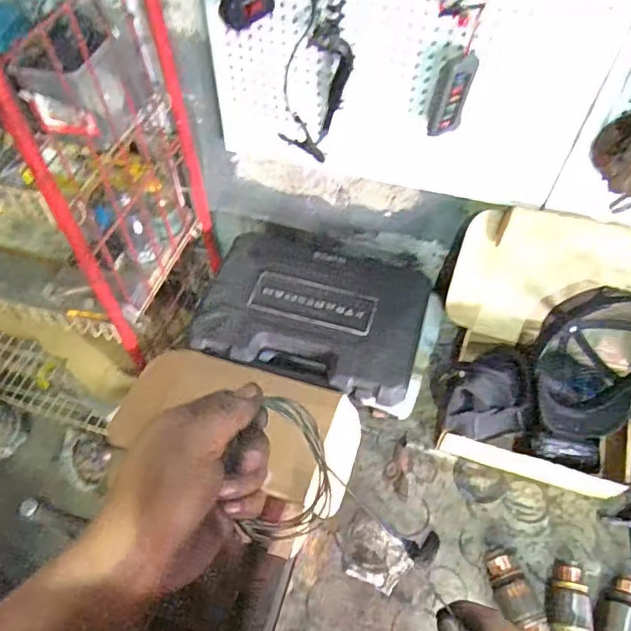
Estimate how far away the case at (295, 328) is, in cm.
96.3
